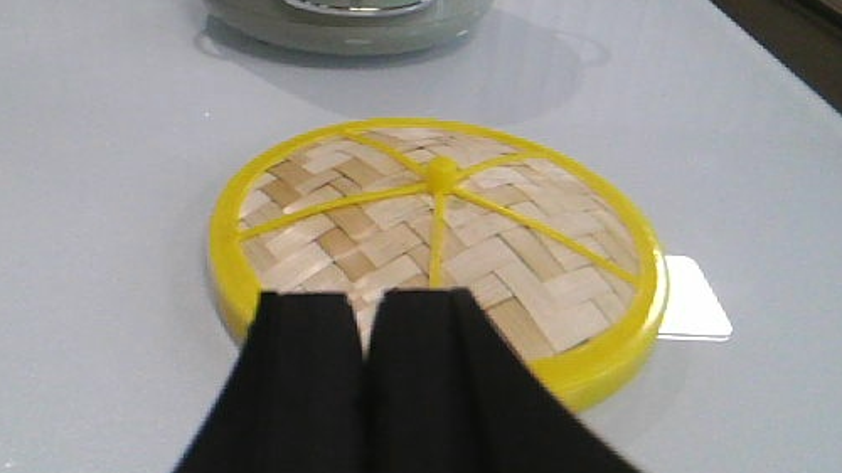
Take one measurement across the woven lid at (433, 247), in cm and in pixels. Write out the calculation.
True span: about 21.1 cm
Edges: (219, 201), (664, 297)
Span in pixels = sqrt((664 - 219)^2 + (297 - 201)^2) = 455 px
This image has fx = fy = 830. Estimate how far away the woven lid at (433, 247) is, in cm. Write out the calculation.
Distance from the camera = focal length * true span / span in pixels = 830 * 21.1 / 455 = 38.5 cm
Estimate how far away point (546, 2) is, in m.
0.76
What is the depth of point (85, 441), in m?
0.30
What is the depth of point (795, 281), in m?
0.41
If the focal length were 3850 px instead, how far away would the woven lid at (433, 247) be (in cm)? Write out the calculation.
Distance from the camera = focal length * true span / span in pixels = 3850 * 21.1 / 455 = 178.5 cm
